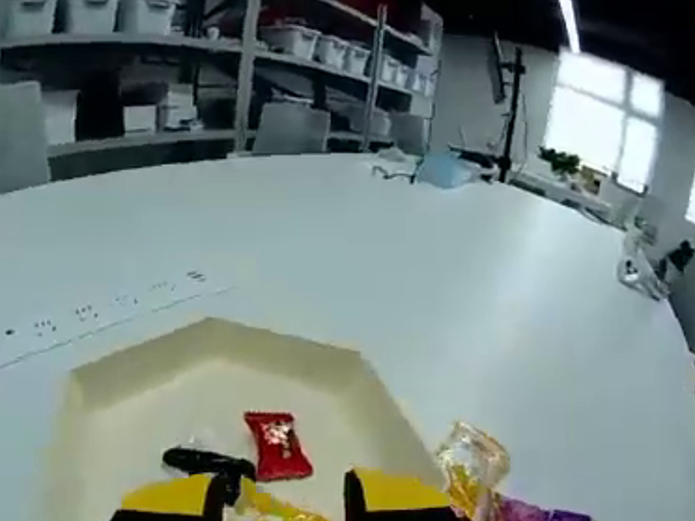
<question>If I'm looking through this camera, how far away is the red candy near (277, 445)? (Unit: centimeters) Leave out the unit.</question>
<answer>19.4</answer>
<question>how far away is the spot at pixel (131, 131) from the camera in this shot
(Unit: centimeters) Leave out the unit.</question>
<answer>199.1</answer>
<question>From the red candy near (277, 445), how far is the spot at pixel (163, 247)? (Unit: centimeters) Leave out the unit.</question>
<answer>33.3</answer>
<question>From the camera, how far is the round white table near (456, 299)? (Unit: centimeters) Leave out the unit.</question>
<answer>44.7</answer>
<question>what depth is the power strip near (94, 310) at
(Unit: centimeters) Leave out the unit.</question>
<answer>29.5</answer>
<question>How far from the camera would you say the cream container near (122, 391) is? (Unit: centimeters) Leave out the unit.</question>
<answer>20.5</answer>
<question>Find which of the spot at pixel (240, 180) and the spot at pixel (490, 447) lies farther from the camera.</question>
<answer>spot at pixel (240, 180)</answer>
